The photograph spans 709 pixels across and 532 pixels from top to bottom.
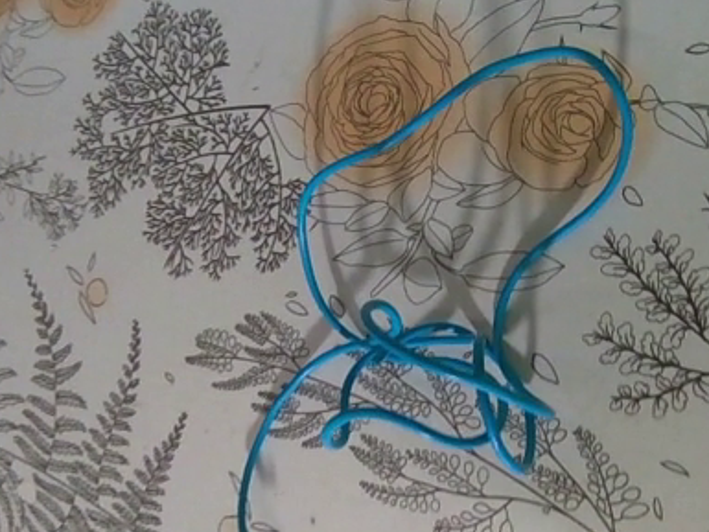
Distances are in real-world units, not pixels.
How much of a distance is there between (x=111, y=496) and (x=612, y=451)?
123 millimetres

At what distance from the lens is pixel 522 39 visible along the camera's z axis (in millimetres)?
149

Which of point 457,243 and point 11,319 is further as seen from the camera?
point 11,319

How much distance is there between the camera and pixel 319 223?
165 mm

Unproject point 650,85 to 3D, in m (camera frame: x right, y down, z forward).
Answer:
(0.057, -0.034, 0.137)

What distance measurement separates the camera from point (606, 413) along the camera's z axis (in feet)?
0.432

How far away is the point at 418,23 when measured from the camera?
16.1cm

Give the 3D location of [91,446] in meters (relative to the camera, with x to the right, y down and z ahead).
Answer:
(-0.068, 0.047, 0.187)

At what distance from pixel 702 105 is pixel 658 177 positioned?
0.60 inches

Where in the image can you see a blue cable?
(413, 348)

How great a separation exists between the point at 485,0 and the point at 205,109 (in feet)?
0.242

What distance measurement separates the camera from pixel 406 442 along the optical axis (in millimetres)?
149

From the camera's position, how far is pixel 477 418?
0.143 meters

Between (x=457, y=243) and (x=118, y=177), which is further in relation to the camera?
(x=118, y=177)

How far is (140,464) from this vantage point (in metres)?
0.179

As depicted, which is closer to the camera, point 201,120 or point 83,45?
point 201,120

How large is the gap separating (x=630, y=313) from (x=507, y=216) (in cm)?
3.1

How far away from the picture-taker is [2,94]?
22.0 cm
